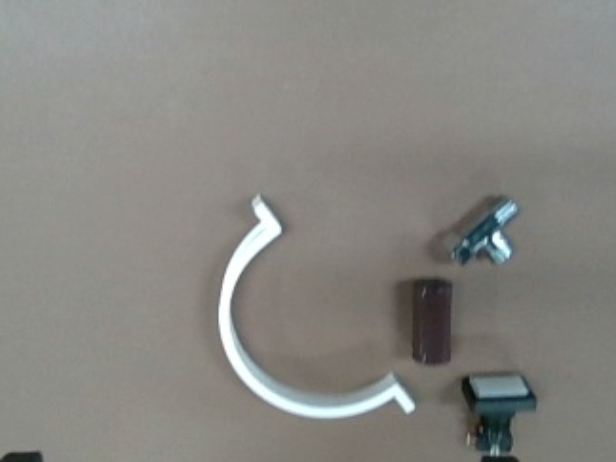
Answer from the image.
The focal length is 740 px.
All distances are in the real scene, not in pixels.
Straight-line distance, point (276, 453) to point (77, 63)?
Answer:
0.333 meters
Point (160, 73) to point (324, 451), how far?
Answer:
0.319 meters
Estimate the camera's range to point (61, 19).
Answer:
0.507 meters
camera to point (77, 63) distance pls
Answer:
0.514 meters
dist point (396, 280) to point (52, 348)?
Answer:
0.266 meters
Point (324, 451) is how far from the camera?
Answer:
0.592 meters
